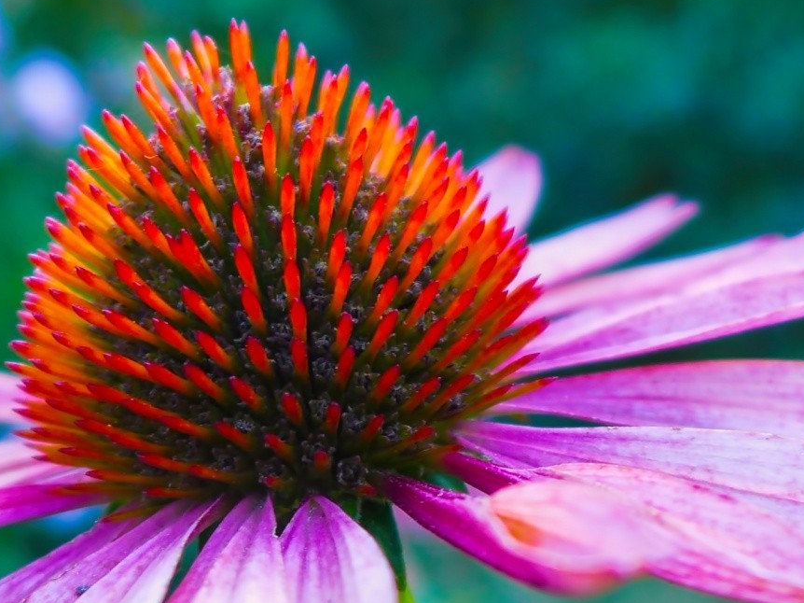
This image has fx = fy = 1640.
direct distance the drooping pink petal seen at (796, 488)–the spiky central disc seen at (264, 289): 0.05 m
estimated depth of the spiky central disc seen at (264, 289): 0.13 m
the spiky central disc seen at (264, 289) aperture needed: 0.04 m
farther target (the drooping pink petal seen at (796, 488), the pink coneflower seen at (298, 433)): The pink coneflower
